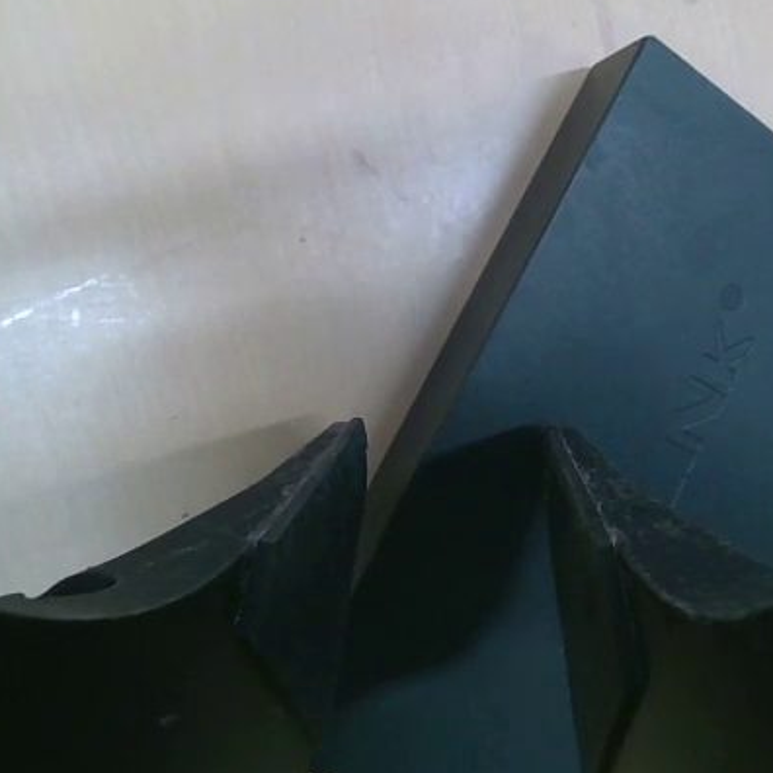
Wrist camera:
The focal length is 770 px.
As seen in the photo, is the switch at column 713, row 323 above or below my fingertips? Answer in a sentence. In the photo, the switch at column 713, row 323 is above the fingertips.
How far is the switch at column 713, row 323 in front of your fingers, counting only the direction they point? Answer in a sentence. In the pointing direction, the distance still to close between the jaws and the switch at column 713, row 323 is 2.2 centimeters.
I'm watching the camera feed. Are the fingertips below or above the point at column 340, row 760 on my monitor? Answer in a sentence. In the image, the fingertips are above the point at column 340, row 760.
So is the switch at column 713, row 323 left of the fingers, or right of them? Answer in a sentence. To grasp the switch at column 713, row 323, the jaws have to slide right.
